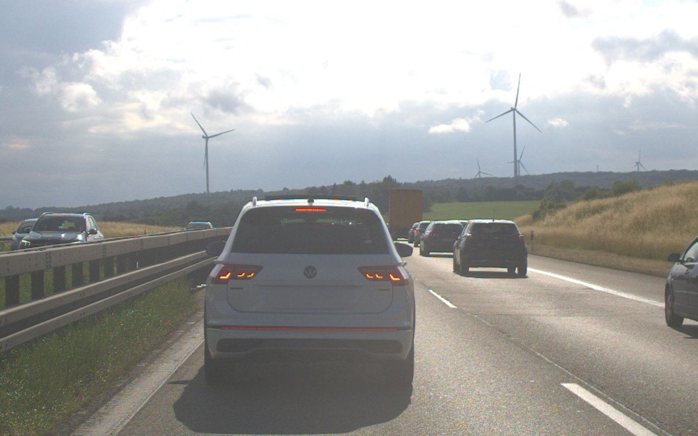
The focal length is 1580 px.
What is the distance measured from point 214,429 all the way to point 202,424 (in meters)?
0.28

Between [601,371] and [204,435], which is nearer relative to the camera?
[204,435]

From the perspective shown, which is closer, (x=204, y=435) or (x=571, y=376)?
(x=204, y=435)

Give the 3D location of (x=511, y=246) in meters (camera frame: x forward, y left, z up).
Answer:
(40.62, -4.17, -0.71)

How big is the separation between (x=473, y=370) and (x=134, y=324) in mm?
4064

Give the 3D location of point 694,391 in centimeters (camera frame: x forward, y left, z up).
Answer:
(1394, -303, -151)

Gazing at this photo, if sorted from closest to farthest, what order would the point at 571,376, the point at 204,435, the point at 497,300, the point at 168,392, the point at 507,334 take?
the point at 204,435 < the point at 168,392 < the point at 571,376 < the point at 507,334 < the point at 497,300

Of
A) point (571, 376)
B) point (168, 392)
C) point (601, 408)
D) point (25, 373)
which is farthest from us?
point (571, 376)

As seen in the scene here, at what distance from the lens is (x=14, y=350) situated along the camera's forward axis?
11.9 m

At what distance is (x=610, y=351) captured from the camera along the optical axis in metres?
18.0

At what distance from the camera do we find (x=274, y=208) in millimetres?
13265

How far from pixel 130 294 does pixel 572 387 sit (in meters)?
6.90

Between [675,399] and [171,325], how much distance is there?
8.09 meters

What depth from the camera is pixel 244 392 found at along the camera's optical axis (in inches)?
526

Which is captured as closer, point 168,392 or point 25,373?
point 25,373

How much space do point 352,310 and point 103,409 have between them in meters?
2.13

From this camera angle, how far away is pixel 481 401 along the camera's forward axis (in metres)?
13.1

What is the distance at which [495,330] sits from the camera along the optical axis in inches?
836

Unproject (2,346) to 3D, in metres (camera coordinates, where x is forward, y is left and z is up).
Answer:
(11.66, 2.56, -0.94)

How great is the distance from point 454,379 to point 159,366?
3080 millimetres

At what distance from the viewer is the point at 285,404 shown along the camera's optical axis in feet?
41.5

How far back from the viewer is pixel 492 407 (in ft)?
41.3

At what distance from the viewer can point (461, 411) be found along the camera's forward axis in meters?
12.3
